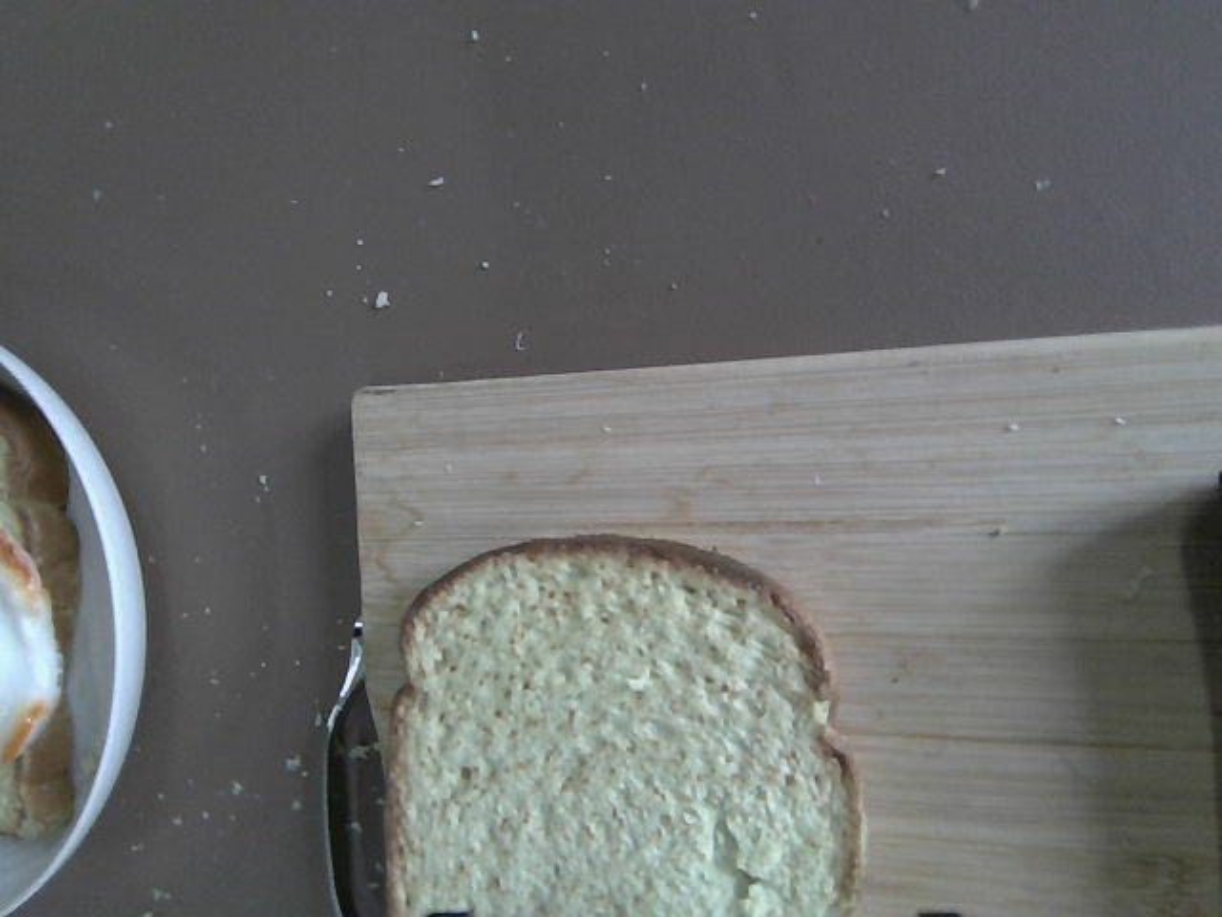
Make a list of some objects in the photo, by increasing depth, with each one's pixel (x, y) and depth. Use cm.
wooden cutting board: [986, 541], 19.4 cm
bread slice: [598, 725], 20.1 cm
metal utensil: [354, 782], 25.7 cm
fried egg: [31, 661], 25.9 cm
bread slice: [37, 793], 27.2 cm
white bowl: [105, 667], 27.9 cm

